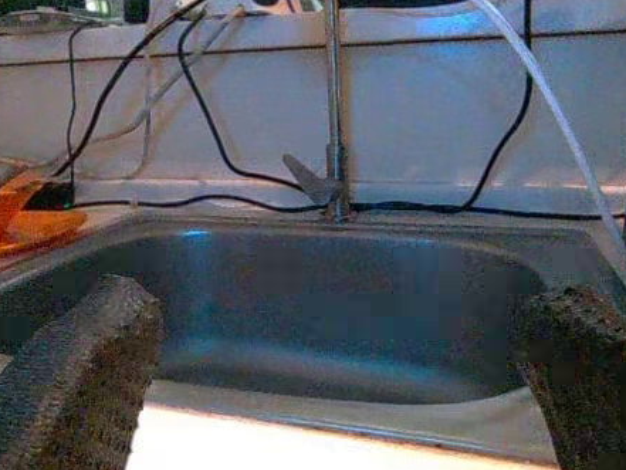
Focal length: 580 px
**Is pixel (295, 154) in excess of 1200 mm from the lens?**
no

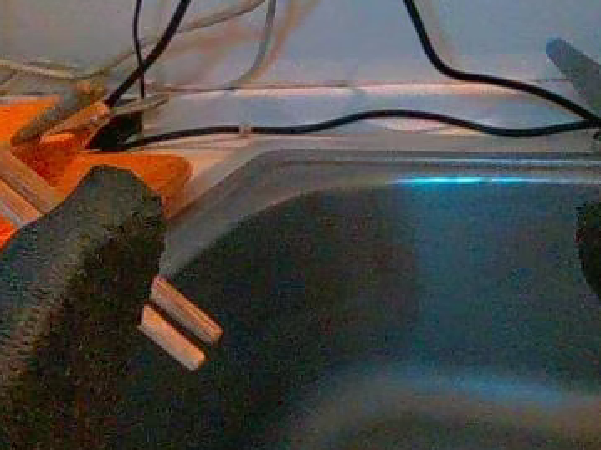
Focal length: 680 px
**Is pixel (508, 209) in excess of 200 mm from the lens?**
yes

